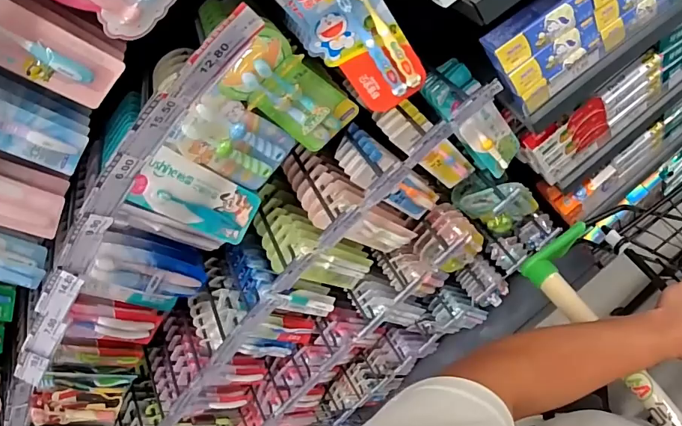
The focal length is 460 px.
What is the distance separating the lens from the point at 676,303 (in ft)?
1.25

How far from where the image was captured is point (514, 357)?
0.31 m

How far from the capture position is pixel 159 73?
51.8cm

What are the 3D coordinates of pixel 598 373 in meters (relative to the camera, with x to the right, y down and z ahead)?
(0.221, 0.140, 0.338)

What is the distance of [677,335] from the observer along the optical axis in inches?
13.76

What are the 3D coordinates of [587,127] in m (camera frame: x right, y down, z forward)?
(0.422, -0.165, 0.722)

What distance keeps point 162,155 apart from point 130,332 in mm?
344

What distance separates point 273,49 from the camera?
1.584ft

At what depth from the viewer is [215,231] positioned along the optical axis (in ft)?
2.00

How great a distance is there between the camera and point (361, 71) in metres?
0.50

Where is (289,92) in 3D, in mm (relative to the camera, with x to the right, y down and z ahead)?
(-65, -139, 521)

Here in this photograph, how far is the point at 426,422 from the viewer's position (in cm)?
24.2

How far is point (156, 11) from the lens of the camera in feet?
1.26
